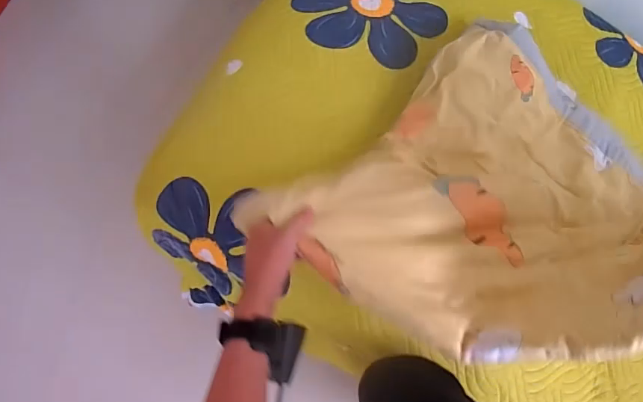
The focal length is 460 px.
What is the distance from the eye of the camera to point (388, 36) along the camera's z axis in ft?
2.849

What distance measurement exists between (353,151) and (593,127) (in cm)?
47.9

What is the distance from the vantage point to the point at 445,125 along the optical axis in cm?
71.5

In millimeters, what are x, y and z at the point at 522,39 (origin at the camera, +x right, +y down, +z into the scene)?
(351, -313, 754)

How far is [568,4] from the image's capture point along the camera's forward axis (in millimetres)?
887

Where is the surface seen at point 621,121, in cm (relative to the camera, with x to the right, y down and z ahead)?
(61.6, -19.5, 81.2)

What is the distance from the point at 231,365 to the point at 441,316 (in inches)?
10.11

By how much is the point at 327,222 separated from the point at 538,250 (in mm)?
380

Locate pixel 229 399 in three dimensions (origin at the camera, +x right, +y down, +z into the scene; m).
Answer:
(-0.091, 0.178, 0.393)

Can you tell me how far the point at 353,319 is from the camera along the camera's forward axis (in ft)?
2.428

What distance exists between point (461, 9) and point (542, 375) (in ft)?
2.508

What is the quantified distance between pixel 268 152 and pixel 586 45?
2.311 ft

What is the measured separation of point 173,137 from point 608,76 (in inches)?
35.15

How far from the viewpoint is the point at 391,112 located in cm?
82.0

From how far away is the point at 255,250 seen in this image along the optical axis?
1.665 feet

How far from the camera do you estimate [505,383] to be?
72.6 centimetres

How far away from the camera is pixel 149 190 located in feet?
2.738

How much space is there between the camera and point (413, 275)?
547mm
